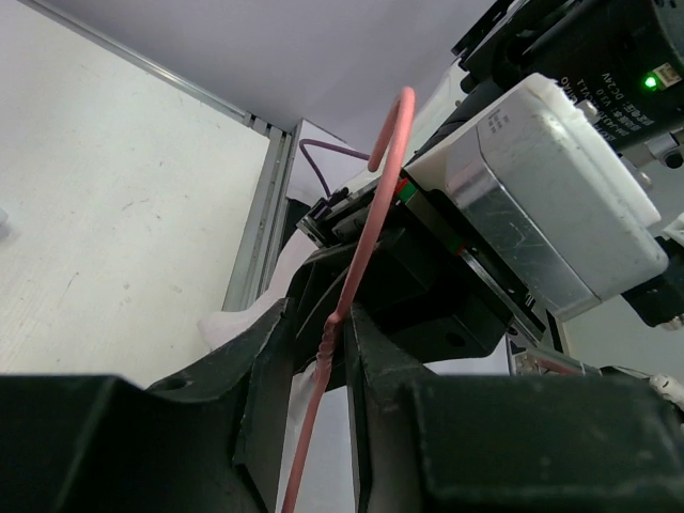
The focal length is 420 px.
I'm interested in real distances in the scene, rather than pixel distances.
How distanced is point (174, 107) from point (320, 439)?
1.622ft

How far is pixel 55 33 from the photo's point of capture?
1.789 feet

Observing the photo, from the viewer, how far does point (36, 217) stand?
43.0 centimetres

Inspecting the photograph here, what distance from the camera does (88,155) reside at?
1.618ft

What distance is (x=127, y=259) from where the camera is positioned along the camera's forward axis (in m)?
0.46

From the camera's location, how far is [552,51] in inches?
5.81

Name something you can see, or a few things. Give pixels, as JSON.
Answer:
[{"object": "hanger", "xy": [376, 198]}]

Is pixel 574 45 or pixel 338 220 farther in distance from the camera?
pixel 338 220

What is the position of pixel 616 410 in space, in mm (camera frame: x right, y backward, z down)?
(22, -33, 12)

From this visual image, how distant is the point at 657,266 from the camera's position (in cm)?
8.2

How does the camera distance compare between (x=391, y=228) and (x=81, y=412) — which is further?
(x=391, y=228)

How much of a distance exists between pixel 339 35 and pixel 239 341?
0.62 metres

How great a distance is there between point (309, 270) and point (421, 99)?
23.16 inches

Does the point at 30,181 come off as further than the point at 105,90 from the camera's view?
No

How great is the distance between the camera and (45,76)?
0.51m

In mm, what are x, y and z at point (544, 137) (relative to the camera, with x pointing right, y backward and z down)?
(39, -78, -23)

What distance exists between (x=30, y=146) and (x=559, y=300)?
55.0 centimetres

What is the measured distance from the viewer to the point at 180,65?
0.66 metres
